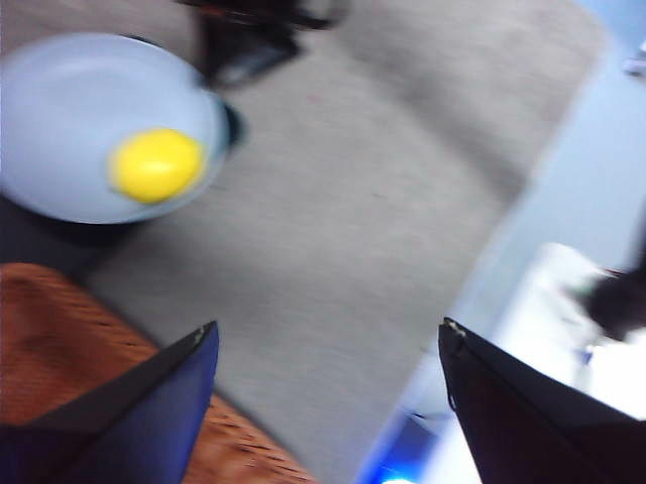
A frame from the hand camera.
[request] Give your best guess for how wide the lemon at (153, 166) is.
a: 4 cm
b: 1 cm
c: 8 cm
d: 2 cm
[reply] c
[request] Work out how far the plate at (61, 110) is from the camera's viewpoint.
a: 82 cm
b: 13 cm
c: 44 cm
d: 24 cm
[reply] c
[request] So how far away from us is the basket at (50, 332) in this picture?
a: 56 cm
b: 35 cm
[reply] b
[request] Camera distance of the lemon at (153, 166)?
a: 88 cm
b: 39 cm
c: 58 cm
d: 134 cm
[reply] b
